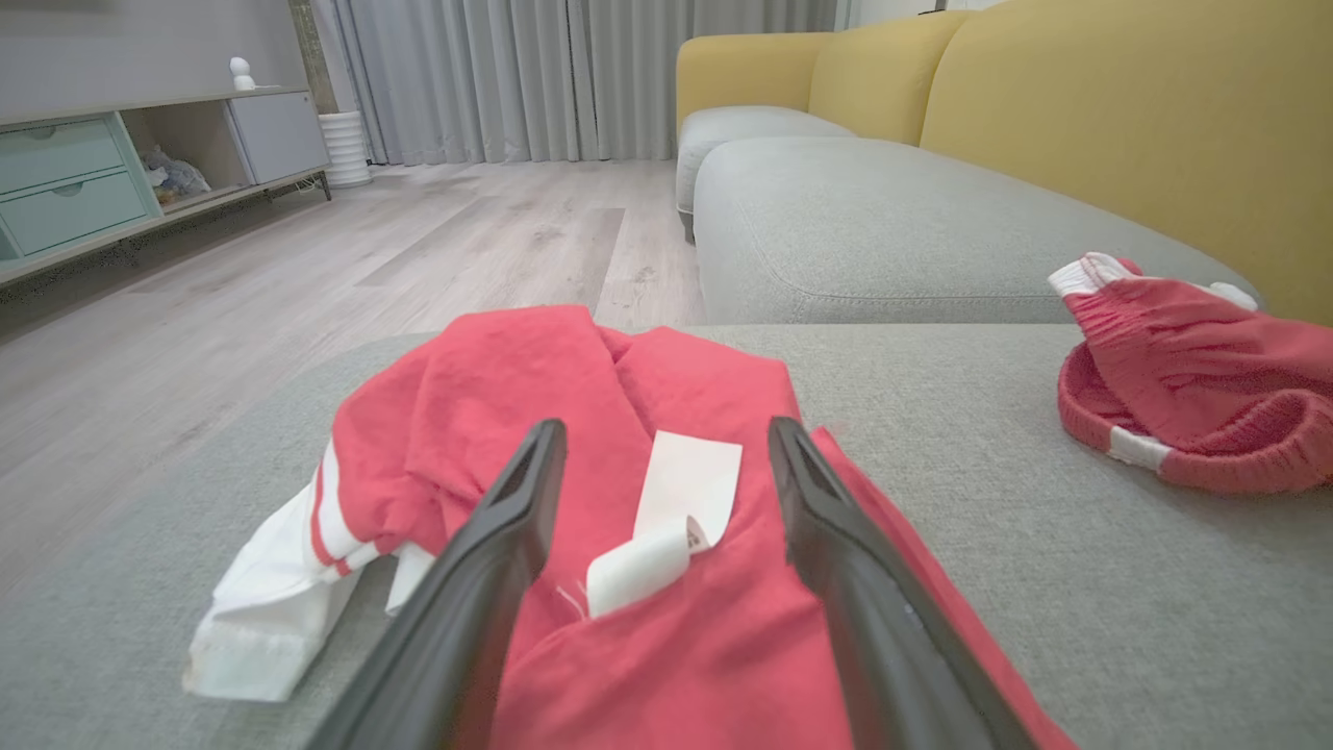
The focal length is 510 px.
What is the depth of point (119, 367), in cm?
108.7
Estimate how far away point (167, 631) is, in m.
0.163
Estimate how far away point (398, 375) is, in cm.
16.7
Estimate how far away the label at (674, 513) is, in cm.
13.5
